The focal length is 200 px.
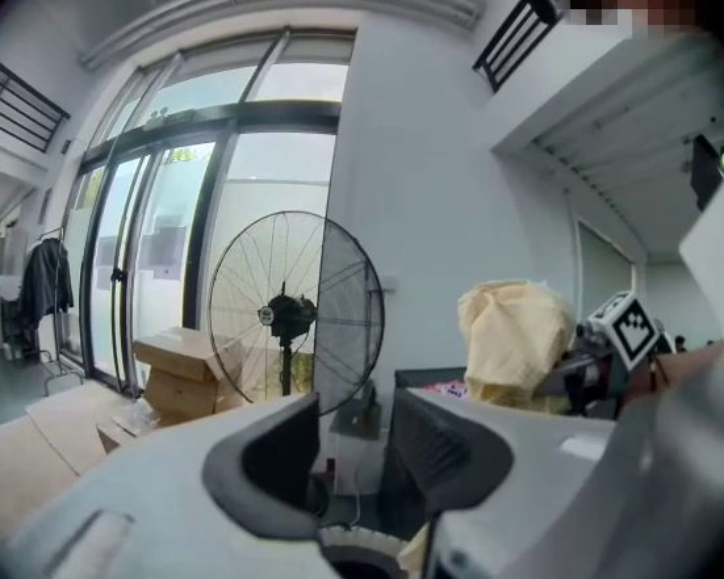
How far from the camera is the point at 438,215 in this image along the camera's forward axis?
1.157 m

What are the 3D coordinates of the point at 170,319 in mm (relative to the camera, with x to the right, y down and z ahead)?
(-1515, 233, 1168)

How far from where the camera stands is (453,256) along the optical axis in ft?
3.831

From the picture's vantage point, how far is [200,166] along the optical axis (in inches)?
48.13

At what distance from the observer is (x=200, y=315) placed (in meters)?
1.182

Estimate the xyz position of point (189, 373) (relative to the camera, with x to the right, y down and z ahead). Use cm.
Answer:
(-83.1, 40.8, 72.1)

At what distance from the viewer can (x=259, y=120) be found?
4.133 feet

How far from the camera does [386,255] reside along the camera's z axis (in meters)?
1.103

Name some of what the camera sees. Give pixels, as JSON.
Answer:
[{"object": "tall windows", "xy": [172, 264]}]

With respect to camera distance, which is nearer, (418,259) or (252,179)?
(418,259)

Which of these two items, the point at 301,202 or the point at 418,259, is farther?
the point at 301,202

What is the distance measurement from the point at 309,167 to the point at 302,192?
0.231 metres

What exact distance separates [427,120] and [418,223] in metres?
0.858

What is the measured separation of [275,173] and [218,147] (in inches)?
23.27

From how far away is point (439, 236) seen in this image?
1.155 metres

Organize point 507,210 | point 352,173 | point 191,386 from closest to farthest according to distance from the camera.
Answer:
1. point 191,386
2. point 352,173
3. point 507,210

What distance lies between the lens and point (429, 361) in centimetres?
112.4

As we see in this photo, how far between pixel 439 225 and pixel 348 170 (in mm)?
637
